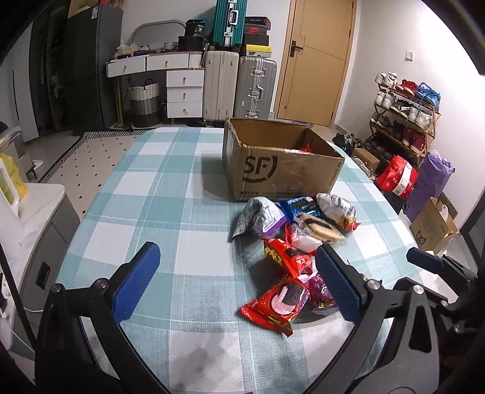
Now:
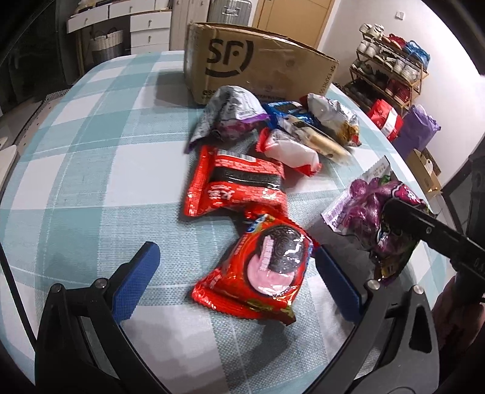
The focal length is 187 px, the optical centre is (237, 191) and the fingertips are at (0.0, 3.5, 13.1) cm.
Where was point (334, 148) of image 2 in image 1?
[332, 236]
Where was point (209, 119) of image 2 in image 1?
[245, 221]
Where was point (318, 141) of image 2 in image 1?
[320, 233]
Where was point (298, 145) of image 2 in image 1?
[307, 238]
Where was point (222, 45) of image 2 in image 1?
[255, 160]
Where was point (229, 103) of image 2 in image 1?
[259, 216]
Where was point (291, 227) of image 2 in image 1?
[298, 283]
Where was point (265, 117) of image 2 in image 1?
[282, 222]
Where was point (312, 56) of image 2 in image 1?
[321, 160]
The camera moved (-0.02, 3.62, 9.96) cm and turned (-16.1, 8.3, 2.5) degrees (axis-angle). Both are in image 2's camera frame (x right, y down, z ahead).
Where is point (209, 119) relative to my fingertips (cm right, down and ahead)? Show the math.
Same point in image 1: (245, 221)
Lens distortion: too large to triangulate
Depth ≈ 16.4 cm
Right of the camera ≈ -2.5 cm
Down from the camera ≈ -6.7 cm
From the fingertips = (right, down, depth) − fingertips = (-2.5, -6.7, 16.4) − (0.0, 3.5, 13.1) = (-2.5, -10.2, 3.3) cm
Between the fingers? no
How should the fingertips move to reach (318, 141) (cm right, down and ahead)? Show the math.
Same point in image 1: (320, 233)
Lens distortion: too large to triangulate
Depth ≈ 15.8 cm
Right of the camera ≈ 7.6 cm
Down from the camera ≈ -4.7 cm
From the fingertips = (right, down, depth) − fingertips = (7.6, -4.7, 15.8) − (0.0, 3.5, 13.1) = (7.6, -8.2, 2.7) cm
Between the fingers? no
